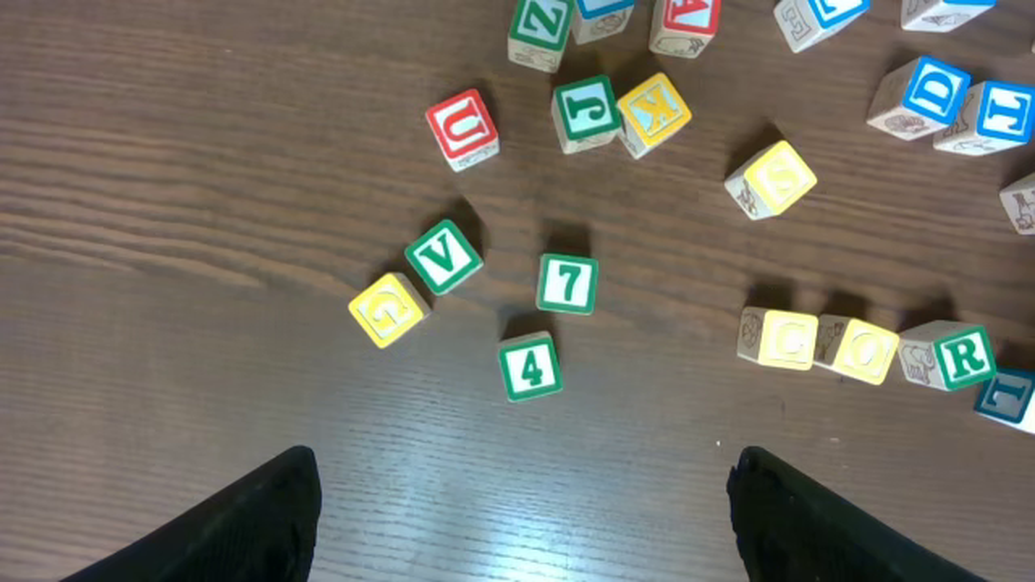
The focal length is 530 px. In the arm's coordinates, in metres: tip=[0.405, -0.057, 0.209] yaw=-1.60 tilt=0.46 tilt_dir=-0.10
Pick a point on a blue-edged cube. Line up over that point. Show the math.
Blue-edged cube: pixel (922, 91)
Going straight down, the gripper lands at: (507, 355)
Offset right in the picture ≈ 0.223 m
Offset up in the picture ≈ 0.145 m
Picture right, in the arm's axes = (cos(yaw), sin(yaw)) = (cos(-1.60), sin(-1.60)) = (-0.029, -1.000)
Picture up, in the arm's axes = (-sin(yaw), cos(yaw)) = (1.000, -0.029)
Move = offset right × picture right + offset up × picture up = 0.223 × (-0.029, -1.000) + 0.145 × (1.000, -0.029) = (0.139, -0.227) m
Target = tip + move = (0.405, -0.057) + (0.139, -0.227) = (0.544, -0.284) m
Length of the move = √(0.139² + (-0.227)²) = 0.266 m
Lined up before the move (within 0.02 m)? 0.266 ≥ 0.02, so no
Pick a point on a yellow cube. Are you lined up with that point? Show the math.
Yellow cube: pixel (390, 307)
Going straight down, the gripper lands at: (507, 355)
Offset right in the picture ≈ -0.062 m
Offset up in the picture ≈ 0.025 m
Picture right, in the arm's axes = (cos(yaw), sin(yaw)) = (cos(-1.60), sin(-1.60)) = (-0.029, -1.000)
Picture up, in the arm's axes = (-sin(yaw), cos(yaw)) = (1.000, -0.029)
Move = offset right × picture right + offset up × picture up = -0.062 × (-0.029, -1.000) + 0.025 × (1.000, -0.029) = (0.027, 0.061) m
Target = tip + move = (0.405, -0.057) + (0.027, 0.061) = (0.432, 0.004) m
Length of the move = √(0.027² + 0.061²) = 0.067 m
Lined up (within 0.02 m)? 0.067 ≥ 0.02, so no
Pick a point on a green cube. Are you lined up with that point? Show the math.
Green cube: pixel (443, 257)
Going straight down, the gripper lands at: (507, 355)
Offset right in the picture ≈ -0.034 m
Offset up in the picture ≈ 0.052 m
Picture right, in the arm's axes = (cos(yaw), sin(yaw)) = (cos(-1.60), sin(-1.60)) = (-0.029, -1.000)
Picture up, in the arm's axes = (-sin(yaw), cos(yaw)) = (1.000, -0.029)
Move = offset right × picture right + offset up × picture up = -0.034 × (-0.029, -1.000) + 0.052 × (1.000, -0.029) = (0.053, 0.032) m
Target = tip + move = (0.405, -0.057) + (0.053, 0.032) = (0.458, -0.025) m
Length of the move = √(0.053² + 0.032²) = 0.062 m
Lined up (within 0.02 m)? 0.062 ≥ 0.02, so no
